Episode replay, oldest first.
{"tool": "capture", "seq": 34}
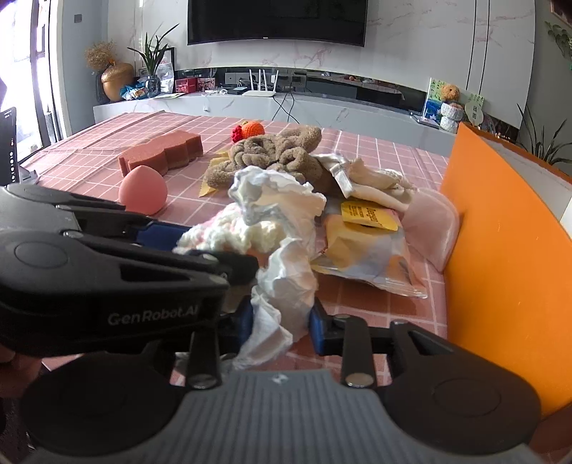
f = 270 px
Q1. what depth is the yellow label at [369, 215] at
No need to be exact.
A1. 22 cm

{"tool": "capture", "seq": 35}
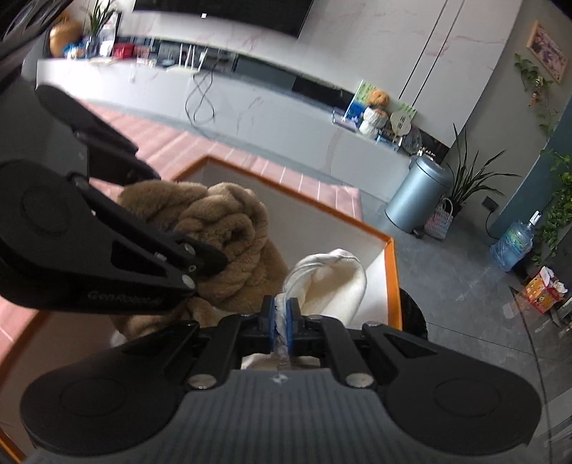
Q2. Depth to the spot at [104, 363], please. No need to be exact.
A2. 6 cm

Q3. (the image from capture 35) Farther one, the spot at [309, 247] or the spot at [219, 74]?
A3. The spot at [219, 74]

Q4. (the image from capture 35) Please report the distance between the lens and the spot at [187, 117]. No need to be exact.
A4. 145 cm

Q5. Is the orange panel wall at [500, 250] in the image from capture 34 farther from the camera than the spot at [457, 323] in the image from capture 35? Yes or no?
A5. No

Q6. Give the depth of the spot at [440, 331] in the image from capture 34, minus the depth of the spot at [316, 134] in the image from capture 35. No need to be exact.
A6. -124 cm

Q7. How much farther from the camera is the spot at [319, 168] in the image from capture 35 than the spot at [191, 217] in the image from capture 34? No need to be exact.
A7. 127 cm

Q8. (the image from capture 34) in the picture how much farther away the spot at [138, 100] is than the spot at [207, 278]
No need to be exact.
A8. 158 cm

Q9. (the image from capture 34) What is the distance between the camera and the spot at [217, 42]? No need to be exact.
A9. 150 cm

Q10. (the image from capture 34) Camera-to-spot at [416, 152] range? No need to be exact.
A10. 48 cm

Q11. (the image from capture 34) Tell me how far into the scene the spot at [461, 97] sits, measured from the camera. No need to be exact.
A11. 120 cm

